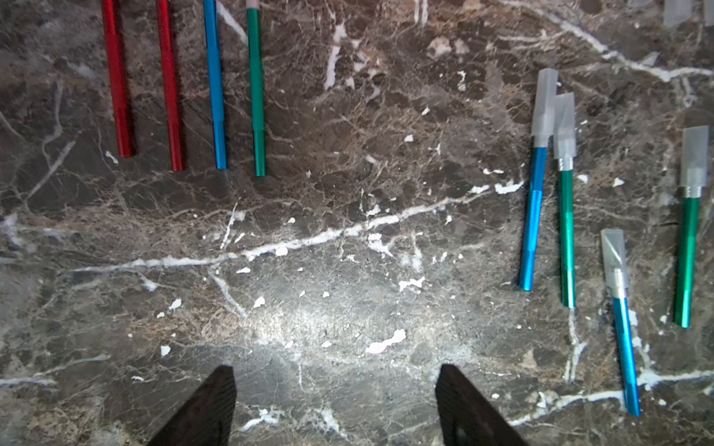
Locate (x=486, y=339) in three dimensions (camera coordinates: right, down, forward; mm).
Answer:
(95, 80, 231)

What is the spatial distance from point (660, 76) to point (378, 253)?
0.237m

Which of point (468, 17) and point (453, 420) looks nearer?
point (453, 420)

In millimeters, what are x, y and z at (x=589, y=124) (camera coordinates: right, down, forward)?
(165, -67, 224)

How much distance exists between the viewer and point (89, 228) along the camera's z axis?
174mm

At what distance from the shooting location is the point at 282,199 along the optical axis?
193 mm

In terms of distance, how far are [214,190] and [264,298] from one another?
75mm

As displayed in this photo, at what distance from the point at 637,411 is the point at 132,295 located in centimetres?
38.1

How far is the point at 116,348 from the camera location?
0.186m

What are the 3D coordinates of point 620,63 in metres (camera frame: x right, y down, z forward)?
(0.185, -0.106, 0.223)

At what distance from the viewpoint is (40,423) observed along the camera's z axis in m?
0.183

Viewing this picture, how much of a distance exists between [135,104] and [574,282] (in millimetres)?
320

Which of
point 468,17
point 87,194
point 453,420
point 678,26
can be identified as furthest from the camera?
point 678,26

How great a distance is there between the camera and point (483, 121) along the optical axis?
0.210m

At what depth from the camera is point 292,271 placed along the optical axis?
20.0 centimetres

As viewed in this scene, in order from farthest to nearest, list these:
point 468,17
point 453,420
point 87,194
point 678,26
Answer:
point 678,26, point 468,17, point 87,194, point 453,420

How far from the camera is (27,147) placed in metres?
0.163

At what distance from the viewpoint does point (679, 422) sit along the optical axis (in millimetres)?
270

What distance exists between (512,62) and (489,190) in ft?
0.271

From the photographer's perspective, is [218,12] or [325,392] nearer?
[218,12]

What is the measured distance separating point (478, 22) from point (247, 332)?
0.822 ft

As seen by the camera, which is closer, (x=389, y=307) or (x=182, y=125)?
(x=182, y=125)

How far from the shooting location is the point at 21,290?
0.172m
